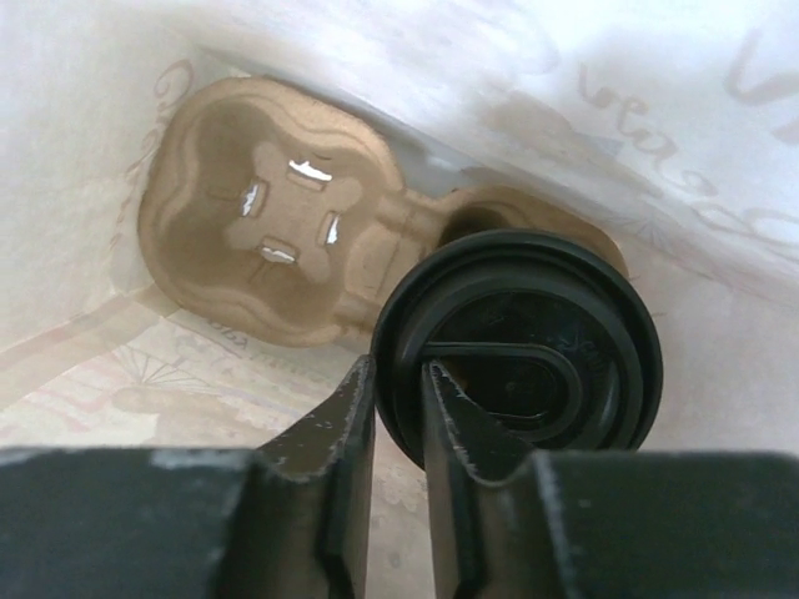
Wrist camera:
fingertips to the carrier under 18 cm? Reply YES or NO. YES.
The cup lid: left or right of the hand? Tell me briefly. The cup lid? right.
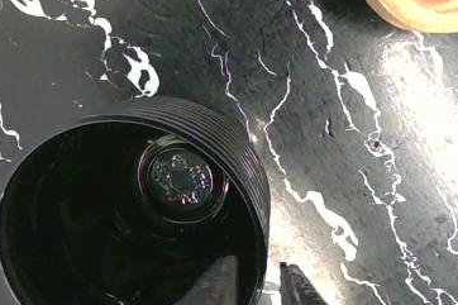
fingertips to the black cup at (x=75, y=268) under 4 cm? Reply YES or NO. NO.
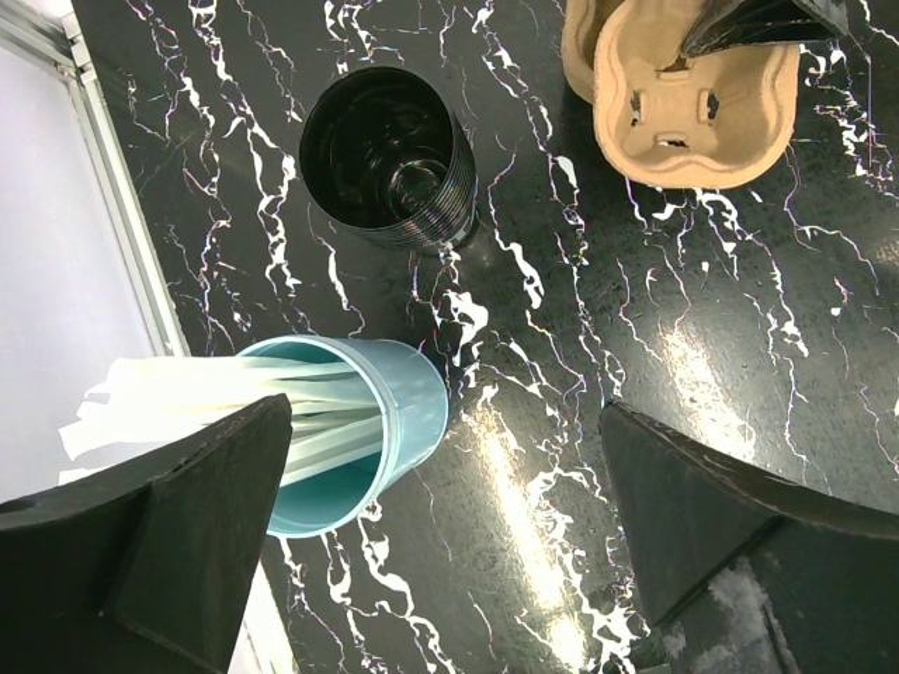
fingertips to the black cup at (x=386, y=160) under 12 cm? Reply YES or NO. NO.
